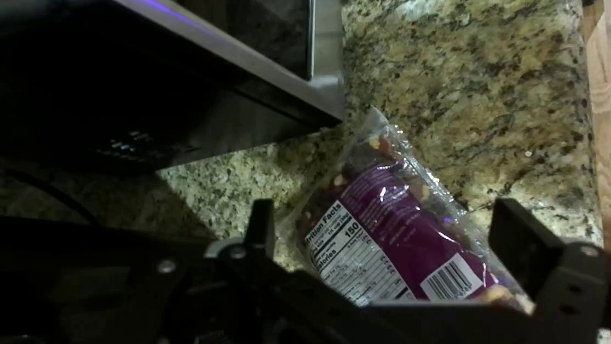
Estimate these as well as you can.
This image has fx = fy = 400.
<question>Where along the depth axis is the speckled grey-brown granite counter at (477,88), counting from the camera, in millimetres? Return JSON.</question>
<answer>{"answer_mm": 317}</answer>
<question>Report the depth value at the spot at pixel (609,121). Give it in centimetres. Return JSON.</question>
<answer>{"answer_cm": 98.1}</answer>
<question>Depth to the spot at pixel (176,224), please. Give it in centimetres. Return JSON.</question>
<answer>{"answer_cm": 51.2}</answer>
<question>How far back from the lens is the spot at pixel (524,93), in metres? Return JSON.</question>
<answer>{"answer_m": 0.296}</answer>
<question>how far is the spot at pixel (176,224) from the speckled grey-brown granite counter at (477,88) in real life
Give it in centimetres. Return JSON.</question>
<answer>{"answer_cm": 38.1}</answer>
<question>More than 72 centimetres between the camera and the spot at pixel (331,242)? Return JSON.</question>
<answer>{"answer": false}</answer>
